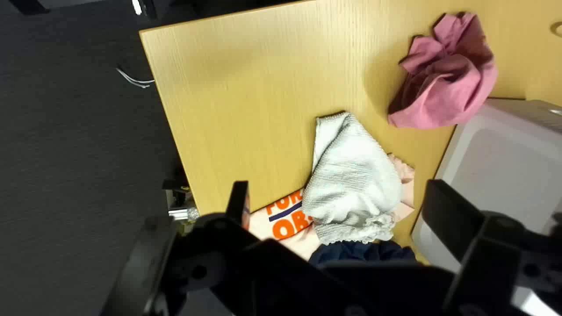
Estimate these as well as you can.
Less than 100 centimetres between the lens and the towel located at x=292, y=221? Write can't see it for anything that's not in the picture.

yes

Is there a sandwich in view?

no

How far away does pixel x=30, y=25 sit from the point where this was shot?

about 102.2 centimetres

